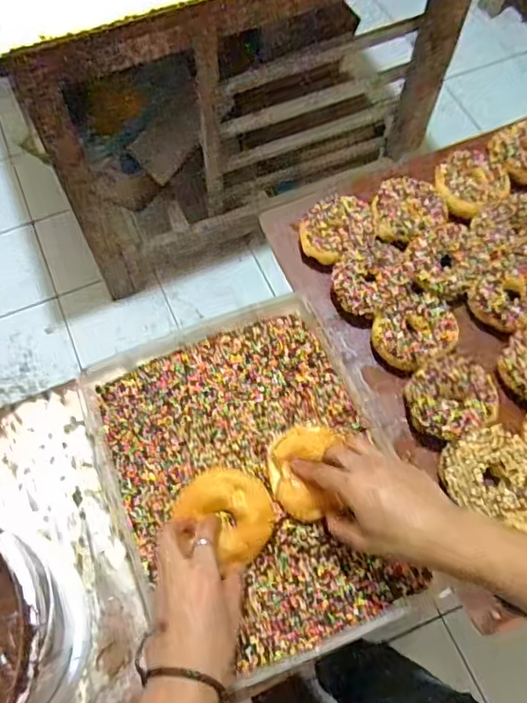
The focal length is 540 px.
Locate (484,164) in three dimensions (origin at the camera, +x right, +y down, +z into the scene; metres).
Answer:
(0.300, -0.254, 0.769)

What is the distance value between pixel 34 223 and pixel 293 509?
67.48 inches

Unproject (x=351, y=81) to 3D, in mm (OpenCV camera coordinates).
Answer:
(237, -734, 1527)

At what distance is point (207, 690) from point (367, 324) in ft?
1.419

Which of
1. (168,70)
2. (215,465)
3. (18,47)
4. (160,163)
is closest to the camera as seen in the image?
(215,465)

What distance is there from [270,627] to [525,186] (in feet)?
2.125

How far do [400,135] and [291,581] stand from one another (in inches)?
55.71

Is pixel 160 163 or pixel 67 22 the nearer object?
pixel 67 22

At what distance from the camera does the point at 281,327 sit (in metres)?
0.650

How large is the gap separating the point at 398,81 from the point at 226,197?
1.839 feet

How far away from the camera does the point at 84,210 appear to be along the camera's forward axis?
131.3 cm

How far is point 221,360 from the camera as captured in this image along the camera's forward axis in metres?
0.622

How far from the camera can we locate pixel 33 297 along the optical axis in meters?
1.804

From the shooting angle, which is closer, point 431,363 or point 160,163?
point 431,363

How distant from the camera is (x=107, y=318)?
1.639 meters

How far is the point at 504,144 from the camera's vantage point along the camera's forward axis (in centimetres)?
78.4

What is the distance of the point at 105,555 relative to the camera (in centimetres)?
57.5

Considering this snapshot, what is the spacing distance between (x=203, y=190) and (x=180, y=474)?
3.687ft

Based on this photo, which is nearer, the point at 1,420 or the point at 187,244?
the point at 1,420

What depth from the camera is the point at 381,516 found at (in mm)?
452

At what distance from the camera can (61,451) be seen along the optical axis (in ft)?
2.049

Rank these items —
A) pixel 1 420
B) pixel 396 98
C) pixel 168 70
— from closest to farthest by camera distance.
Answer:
pixel 1 420, pixel 168 70, pixel 396 98

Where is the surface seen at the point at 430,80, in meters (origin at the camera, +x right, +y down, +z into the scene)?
(0.434, -0.708, 1.480)
